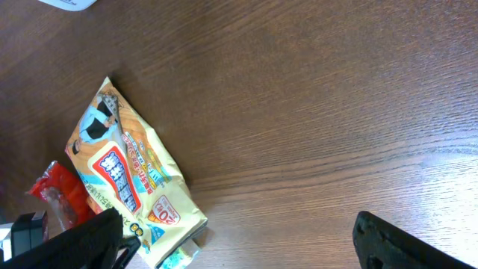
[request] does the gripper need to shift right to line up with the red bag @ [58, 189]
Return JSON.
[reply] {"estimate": false}
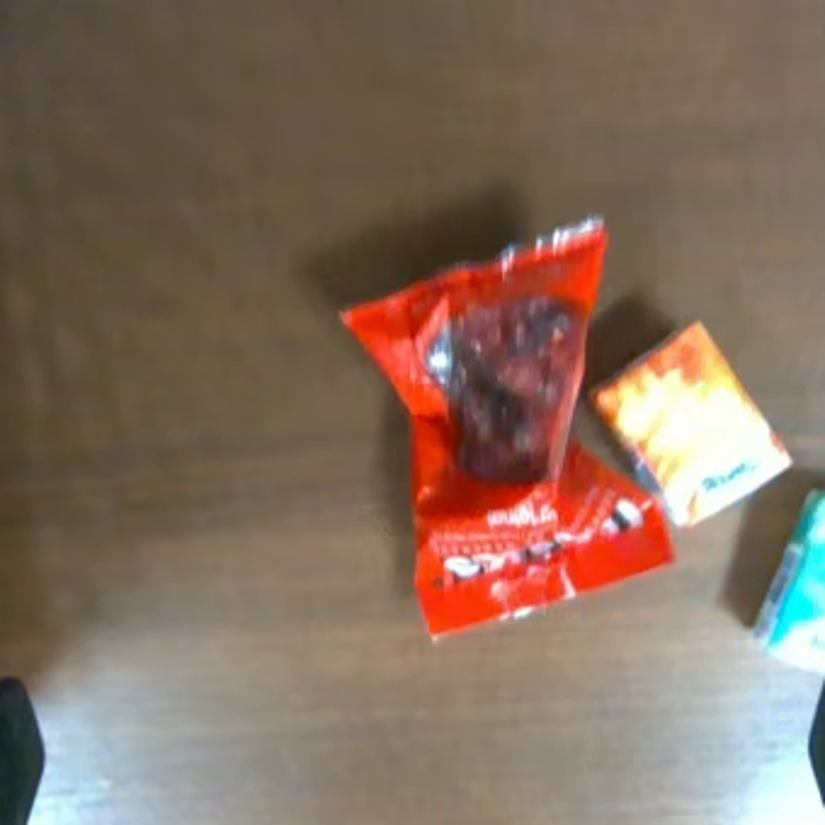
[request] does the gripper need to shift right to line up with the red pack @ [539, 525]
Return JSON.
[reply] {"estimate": true}
